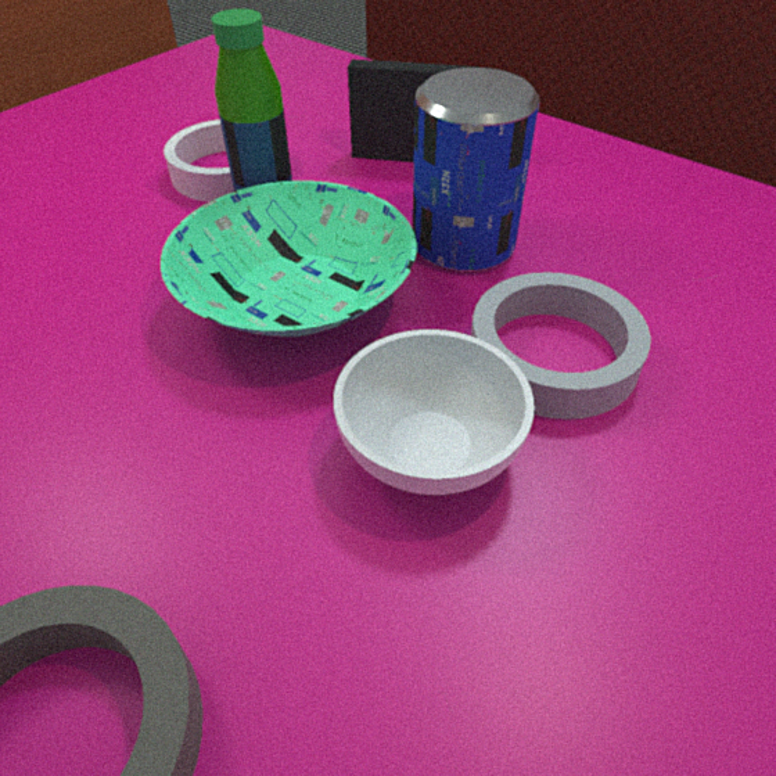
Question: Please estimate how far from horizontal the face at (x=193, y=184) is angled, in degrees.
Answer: 90

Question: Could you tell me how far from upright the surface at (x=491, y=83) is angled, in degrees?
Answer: 90

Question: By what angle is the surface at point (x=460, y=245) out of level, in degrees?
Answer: 90

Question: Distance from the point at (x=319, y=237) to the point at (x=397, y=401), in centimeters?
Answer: 15

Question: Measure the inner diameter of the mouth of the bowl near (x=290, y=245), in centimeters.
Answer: 15

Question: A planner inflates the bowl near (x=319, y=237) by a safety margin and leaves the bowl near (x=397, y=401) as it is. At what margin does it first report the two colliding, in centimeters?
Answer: 2

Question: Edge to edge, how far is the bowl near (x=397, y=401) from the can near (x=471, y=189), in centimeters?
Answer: 10

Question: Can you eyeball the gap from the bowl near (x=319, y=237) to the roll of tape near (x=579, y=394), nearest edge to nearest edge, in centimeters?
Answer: 4

